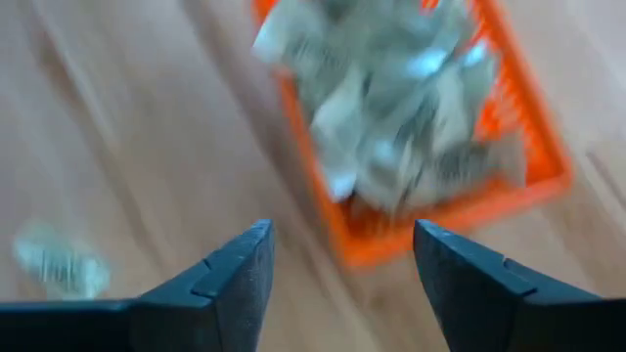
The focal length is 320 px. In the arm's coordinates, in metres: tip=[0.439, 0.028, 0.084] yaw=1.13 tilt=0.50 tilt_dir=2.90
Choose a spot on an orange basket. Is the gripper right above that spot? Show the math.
Orange basket: pixel (373, 238)
Going straight down, the gripper lands at: (349, 228)
Offset right in the picture ≈ 0.011 m
Offset up in the picture ≈ -0.005 m
Picture right, in the arm's axes = (cos(yaw), sin(yaw)) = (cos(1.13), sin(1.13)) = (0.427, 0.904)
Picture up, in the arm's axes = (-sin(yaw), cos(yaw)) = (-0.904, 0.427)
Move = offset right × picture right + offset up × picture up = 0.011 × (0.427, 0.904) + (-0.005) × (-0.904, 0.427) = (0.009, 0.008) m
New position = tip + move = (0.439, 0.028) + (0.009, 0.008) = (0.448, 0.036) m
Length of the move = √(0.009² + 0.008²) = 0.012 m
Lined up (within 0.02 m)? 0.012 < 0.02, so yes
